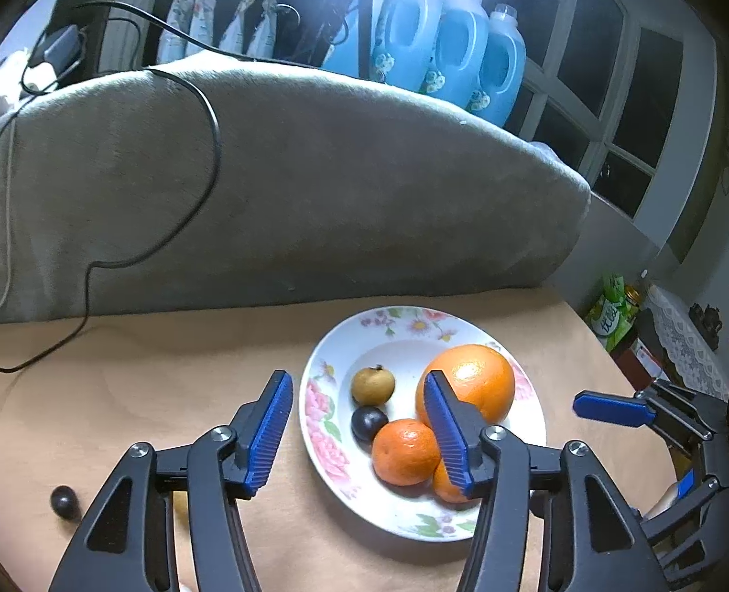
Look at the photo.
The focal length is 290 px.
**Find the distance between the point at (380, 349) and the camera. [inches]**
8.7 inches

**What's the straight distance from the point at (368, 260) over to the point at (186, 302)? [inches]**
6.3 inches

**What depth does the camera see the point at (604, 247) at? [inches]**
17.2 inches

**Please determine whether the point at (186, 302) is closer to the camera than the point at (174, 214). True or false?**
false

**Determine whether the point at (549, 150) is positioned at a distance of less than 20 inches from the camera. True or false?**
true

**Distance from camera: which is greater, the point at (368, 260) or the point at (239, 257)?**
the point at (368, 260)

